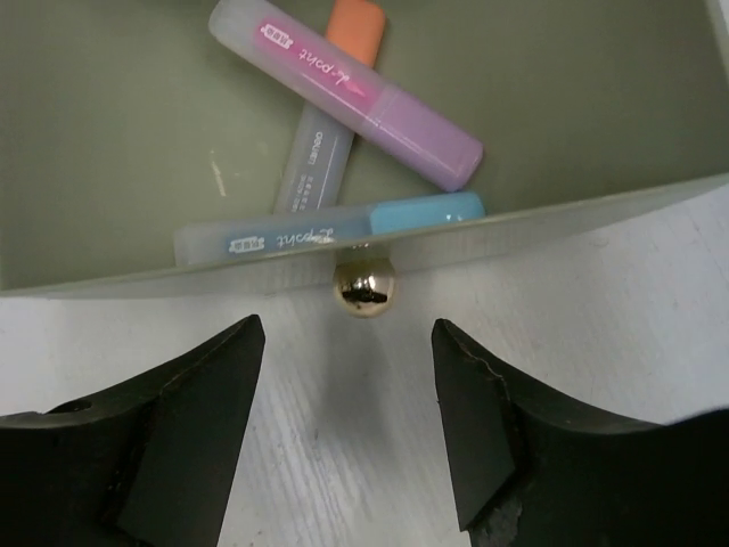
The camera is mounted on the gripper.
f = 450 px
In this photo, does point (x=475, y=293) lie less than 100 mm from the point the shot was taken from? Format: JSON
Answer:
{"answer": false}
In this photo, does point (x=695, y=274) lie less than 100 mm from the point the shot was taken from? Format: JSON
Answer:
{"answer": false}
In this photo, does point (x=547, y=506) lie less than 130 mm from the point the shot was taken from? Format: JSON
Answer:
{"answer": true}
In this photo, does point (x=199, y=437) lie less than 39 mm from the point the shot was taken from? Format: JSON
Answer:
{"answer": false}
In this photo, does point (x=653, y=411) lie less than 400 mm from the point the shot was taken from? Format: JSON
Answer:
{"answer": true}
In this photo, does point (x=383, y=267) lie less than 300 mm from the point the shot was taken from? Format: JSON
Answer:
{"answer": true}
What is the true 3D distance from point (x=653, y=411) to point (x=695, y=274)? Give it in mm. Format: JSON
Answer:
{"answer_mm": 62}
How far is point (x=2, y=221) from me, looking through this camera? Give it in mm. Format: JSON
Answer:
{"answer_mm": 132}
